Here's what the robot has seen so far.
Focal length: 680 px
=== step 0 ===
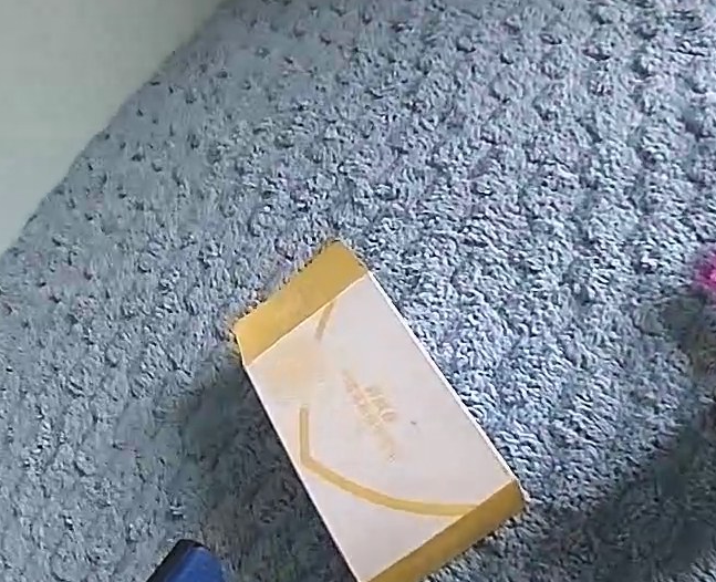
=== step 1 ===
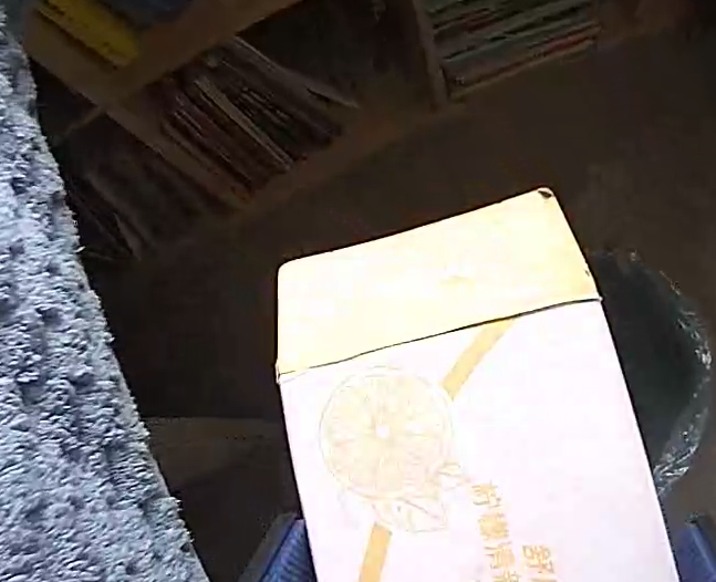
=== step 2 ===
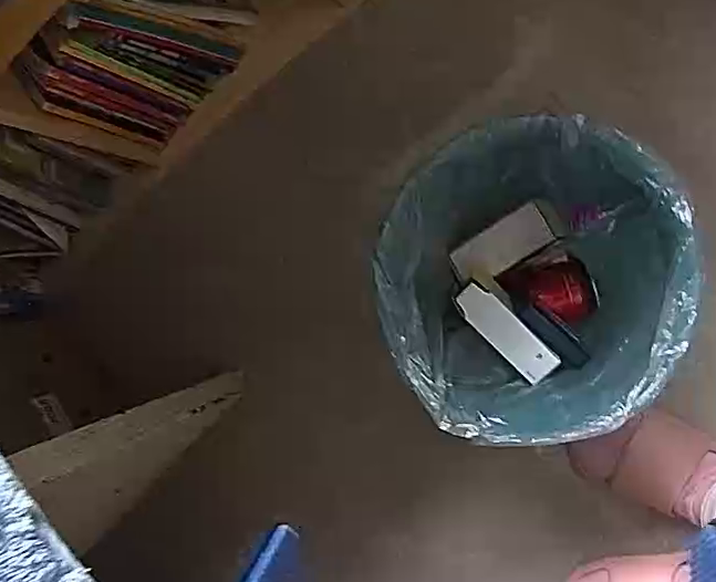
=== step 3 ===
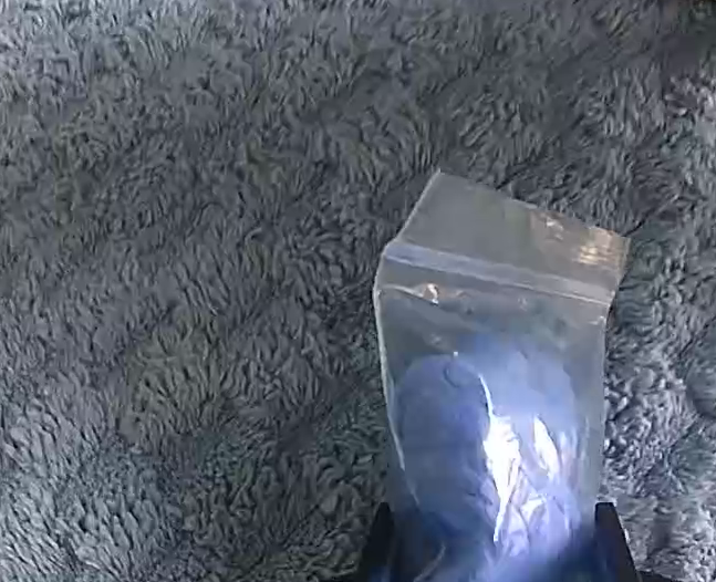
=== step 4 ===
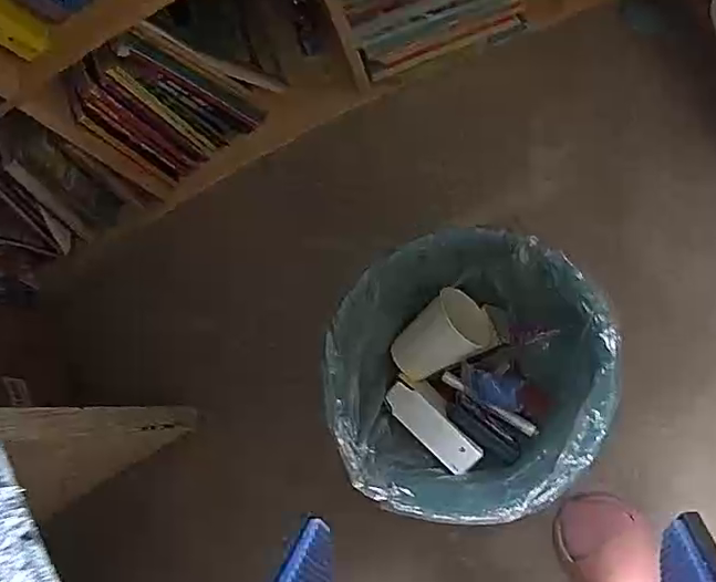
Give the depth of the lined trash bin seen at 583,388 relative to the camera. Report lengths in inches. ~22.4 in
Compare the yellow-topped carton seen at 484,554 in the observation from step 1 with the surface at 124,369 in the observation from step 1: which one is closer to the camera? the yellow-topped carton seen at 484,554 in the observation from step 1
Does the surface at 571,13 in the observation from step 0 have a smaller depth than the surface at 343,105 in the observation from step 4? yes
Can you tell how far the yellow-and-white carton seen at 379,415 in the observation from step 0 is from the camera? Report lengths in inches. ~8.9 in
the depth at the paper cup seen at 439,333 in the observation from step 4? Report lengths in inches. ~27.3 in
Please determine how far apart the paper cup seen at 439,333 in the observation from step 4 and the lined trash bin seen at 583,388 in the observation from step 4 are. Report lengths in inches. ~6.8 in
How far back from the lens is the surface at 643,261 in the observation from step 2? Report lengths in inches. ~21.6 in
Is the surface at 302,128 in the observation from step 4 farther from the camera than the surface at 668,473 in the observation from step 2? yes
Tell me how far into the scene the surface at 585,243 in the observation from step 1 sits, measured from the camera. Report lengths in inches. ~32.8 in
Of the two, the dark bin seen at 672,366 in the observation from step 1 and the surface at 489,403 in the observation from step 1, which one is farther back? the dark bin seen at 672,366 in the observation from step 1
